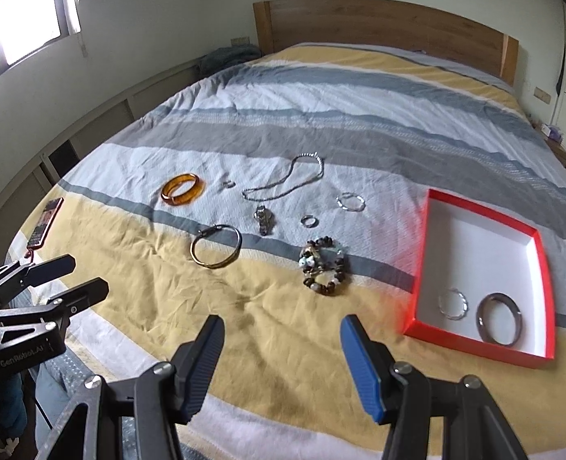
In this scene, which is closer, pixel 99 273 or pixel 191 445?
pixel 191 445

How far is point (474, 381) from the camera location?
58 millimetres

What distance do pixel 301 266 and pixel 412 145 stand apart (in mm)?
374

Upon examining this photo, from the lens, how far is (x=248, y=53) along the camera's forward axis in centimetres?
151.5

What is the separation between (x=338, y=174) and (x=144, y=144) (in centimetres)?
52.1

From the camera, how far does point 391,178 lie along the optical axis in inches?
14.57

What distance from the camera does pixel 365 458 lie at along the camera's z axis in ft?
0.44

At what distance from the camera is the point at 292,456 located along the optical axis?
0.14m

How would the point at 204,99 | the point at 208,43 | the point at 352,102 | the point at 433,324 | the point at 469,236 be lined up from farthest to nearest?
1. the point at 208,43
2. the point at 204,99
3. the point at 352,102
4. the point at 469,236
5. the point at 433,324

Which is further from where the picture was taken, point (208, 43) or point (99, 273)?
point (208, 43)

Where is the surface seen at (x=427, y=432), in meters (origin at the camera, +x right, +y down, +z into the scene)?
(0.040, 0.054, 0.043)

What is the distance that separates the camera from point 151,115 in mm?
733

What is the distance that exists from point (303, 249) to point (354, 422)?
7.70 inches

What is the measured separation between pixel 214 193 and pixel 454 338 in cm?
37.9

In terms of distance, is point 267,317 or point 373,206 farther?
point 373,206

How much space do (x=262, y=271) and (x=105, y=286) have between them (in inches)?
6.71

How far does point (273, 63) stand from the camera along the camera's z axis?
1156 mm

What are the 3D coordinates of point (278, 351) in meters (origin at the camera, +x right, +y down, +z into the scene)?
(-0.004, 0.112, 0.213)

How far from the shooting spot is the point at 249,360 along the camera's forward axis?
0.21 m

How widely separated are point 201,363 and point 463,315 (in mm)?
270

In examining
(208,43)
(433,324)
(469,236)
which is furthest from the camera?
(208,43)

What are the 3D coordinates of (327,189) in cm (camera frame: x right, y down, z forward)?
(6.6, -6.1, 36.8)

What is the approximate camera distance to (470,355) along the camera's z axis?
181 millimetres
